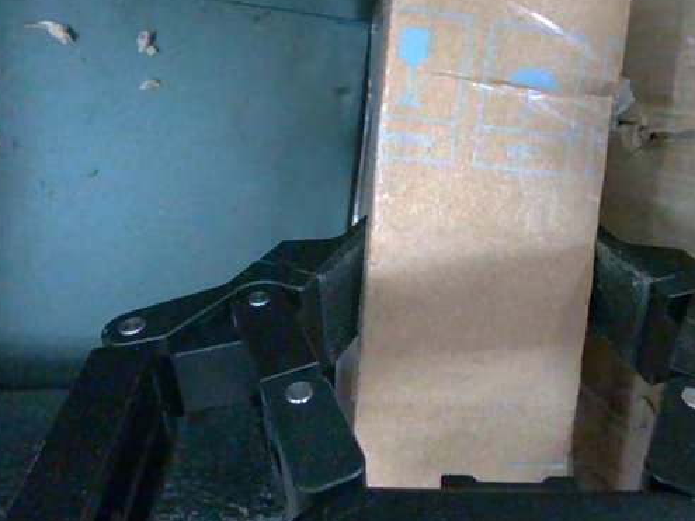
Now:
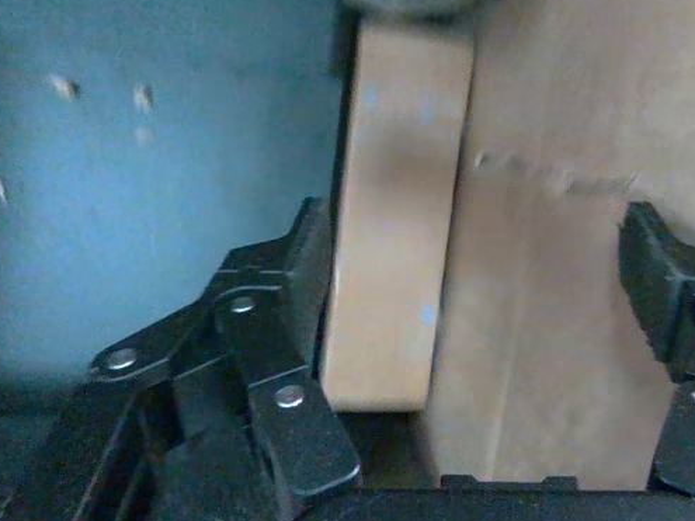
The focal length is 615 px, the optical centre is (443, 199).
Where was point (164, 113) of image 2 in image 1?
[172, 60]
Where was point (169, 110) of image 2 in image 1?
[176, 57]
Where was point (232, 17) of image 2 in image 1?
out of view
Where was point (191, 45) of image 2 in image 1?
out of view
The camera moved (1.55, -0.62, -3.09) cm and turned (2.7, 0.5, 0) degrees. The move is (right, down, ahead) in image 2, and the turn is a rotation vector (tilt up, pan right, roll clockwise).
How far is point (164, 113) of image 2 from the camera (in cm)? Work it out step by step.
In image 1: (172, 60)
Lens distortion: small
Without the rotation = (172, 60) rotated by (-2.7, -0.5, 0) degrees = (168, 90)
Disparity in y = 90 - 113 = -23 px
Pixels from centre = 90 - 199 = -109 px
Depth = (focal length * move down - pixels from centre * move ahead) / disparity = (615 * (-0.62) - (-109) * (-3.09)) / (-23) = (-381.3 - 336.81) / (-23) = -718.11 / (-23) = 31.2 cm
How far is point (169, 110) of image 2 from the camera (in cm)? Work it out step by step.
In image 1: (176, 57)
Lens distortion: small
Without the rotation = (176, 57) rotated by (-2.7, -0.5, 0) degrees = (172, 87)
Disparity in y = 87 - 110 = -23 px
Pixels from centre = 87 - 199 = -112 px
Depth = (focal length * move down - pixels from centre * move ahead) / disparity = (615 * (-0.62) - (-112) * (-3.09)) / (-23) = (-381.3 - 346.08) / (-23) = -727.38 / (-23) = 31.6 cm
